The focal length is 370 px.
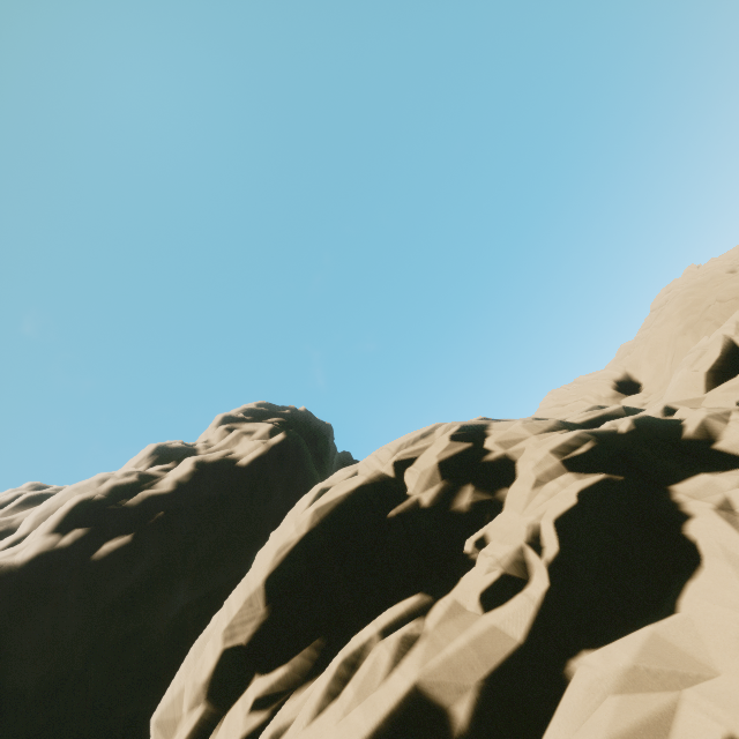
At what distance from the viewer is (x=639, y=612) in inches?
340

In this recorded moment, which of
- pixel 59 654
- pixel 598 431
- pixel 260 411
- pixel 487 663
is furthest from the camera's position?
pixel 260 411

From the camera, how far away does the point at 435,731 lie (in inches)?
285

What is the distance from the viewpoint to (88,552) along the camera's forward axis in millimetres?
23359

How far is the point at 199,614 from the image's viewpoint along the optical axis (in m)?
23.0

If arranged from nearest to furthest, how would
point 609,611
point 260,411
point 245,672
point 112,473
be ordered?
point 609,611 < point 245,672 < point 112,473 < point 260,411

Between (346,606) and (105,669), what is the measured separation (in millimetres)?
18738

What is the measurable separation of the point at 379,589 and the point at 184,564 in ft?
62.0

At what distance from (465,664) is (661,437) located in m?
9.62

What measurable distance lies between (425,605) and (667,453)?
898cm

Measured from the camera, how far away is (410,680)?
26.2 feet

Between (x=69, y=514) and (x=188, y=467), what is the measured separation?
25.7 feet

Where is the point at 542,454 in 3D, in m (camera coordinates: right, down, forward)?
(5.63, 2.77, 12.05)

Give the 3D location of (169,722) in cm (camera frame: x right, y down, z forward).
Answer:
(-548, 965, 1011)

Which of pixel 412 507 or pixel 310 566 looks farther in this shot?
pixel 412 507

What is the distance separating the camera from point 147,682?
19797 millimetres

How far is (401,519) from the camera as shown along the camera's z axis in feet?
40.9

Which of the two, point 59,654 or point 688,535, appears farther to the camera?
point 59,654

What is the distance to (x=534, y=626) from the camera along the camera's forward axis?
851cm

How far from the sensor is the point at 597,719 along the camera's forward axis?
664 cm

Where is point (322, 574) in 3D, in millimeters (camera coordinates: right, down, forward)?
(-1428, 6258, 11281)

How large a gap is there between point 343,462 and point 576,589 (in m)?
50.6

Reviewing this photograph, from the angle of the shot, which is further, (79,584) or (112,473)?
(112,473)
